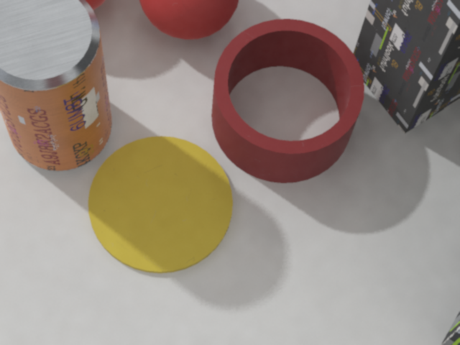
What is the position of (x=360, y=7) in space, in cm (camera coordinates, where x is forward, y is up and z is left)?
(71.5, 11.4, -9.0)

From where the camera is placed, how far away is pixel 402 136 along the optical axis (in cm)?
67.9

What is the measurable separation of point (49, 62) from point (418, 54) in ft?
0.702

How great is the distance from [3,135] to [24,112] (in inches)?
3.70

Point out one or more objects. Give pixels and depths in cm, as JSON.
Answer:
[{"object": "can", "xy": [53, 82], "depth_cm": 54.8}]

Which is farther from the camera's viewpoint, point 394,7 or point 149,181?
point 149,181

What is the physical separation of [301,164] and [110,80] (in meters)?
0.144

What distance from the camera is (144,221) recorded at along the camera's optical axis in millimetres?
644

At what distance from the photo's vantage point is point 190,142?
66.6 centimetres

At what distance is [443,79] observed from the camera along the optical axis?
62.3 centimetres

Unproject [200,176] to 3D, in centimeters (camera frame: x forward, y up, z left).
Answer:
(65.7, -0.3, 1.9)

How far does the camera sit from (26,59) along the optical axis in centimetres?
55.1

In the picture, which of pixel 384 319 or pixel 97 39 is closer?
pixel 97 39

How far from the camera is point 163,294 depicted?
63.1 centimetres

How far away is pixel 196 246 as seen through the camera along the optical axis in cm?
63.9

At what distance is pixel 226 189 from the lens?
25.78 inches

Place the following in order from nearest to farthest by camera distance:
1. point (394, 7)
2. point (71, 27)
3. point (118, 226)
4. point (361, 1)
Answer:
point (71, 27)
point (394, 7)
point (118, 226)
point (361, 1)

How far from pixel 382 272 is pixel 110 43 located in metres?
0.236
